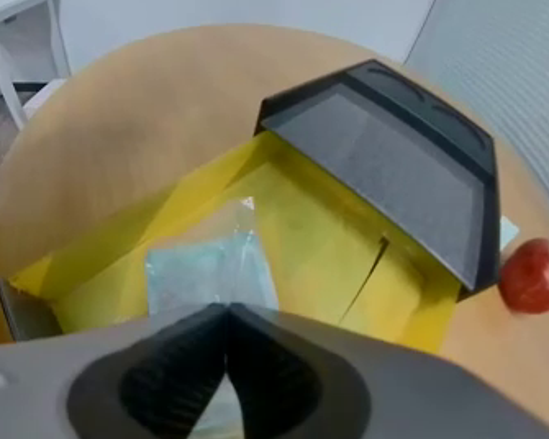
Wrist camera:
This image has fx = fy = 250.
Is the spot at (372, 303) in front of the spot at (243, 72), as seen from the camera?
Yes.
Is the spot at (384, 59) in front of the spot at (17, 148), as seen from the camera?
No.
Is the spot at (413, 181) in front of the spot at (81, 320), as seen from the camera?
No.
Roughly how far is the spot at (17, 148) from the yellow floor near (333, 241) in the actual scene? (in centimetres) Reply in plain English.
Straight-line distance, the spot at (17, 148) to the yellow floor near (333, 241): 33.9 cm.
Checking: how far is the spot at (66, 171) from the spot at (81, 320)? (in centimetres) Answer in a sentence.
The spot at (81, 320) lies at a distance from the spot at (66, 171) of about 14.3 cm.
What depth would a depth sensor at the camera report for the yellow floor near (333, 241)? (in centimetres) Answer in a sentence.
From the lens, the yellow floor near (333, 241) is about 21.4 cm away.
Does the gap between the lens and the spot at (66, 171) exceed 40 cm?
No.
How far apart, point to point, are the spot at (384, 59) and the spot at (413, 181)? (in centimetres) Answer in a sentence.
distance from the spot at (384, 59) to the spot at (413, 181) is roughly 60.7 cm
